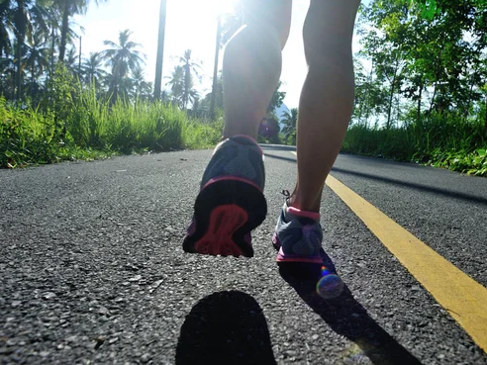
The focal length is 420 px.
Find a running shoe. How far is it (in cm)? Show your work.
Position in the image: (229, 201)
Edges: (214, 254), (246, 136)
Size in pixels = √((246 − 214)² + (254 − 136)²) = 122 px
Physical size ≈ 16.0 cm
Distance from the camera = focal length × physical size / size in pixels = 420 × 16.0 / 122 = 55.1 cm
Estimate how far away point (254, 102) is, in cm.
66.2
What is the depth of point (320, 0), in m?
0.64
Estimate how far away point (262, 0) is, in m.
0.69
